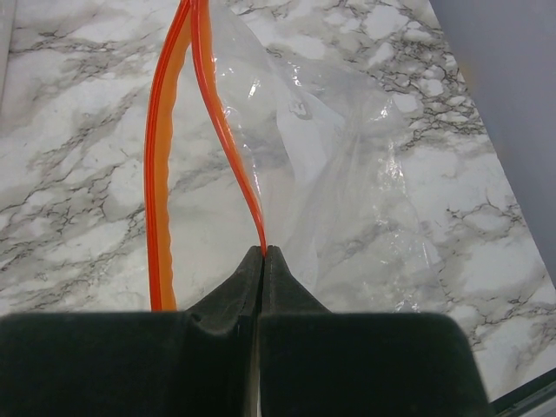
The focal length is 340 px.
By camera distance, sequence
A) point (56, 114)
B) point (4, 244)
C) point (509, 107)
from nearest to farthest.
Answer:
point (4, 244), point (56, 114), point (509, 107)

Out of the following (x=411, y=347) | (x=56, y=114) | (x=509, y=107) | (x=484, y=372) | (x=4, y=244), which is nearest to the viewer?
(x=411, y=347)

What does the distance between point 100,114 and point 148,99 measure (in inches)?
1.89

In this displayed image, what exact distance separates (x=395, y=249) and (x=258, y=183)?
160mm

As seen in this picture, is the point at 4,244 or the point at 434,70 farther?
the point at 434,70

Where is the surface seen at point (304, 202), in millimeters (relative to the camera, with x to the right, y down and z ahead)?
(26, -8, 363)

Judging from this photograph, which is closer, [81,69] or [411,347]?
[411,347]

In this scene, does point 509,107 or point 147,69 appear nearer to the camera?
point 147,69

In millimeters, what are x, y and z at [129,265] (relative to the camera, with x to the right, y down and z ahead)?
(-140, 51, 316)

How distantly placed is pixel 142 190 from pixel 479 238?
362 mm

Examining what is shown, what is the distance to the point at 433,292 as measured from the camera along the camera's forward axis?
359 mm

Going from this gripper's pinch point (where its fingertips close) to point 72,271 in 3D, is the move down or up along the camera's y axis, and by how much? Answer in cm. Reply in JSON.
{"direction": "down", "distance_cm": 3.6}

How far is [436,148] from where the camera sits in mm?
386

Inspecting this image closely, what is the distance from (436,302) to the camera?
0.358 metres

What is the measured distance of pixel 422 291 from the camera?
0.357m

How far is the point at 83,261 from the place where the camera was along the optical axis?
31.0 centimetres

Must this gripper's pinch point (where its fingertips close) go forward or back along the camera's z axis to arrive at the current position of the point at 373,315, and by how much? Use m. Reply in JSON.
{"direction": "back", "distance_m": 0.115}

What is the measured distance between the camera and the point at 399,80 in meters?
0.392

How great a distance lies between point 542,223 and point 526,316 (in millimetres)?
109

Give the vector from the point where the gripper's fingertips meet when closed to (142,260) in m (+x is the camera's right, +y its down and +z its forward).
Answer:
(-0.124, 0.027, 0.170)

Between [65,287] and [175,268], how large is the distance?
98 millimetres

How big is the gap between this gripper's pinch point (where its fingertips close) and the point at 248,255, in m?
0.015

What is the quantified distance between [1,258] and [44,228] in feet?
0.141

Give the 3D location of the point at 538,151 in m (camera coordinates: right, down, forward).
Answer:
(0.291, -0.066, 0.381)

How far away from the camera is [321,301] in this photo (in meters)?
0.339

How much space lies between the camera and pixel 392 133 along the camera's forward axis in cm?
38.0

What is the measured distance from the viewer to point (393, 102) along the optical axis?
0.386 meters
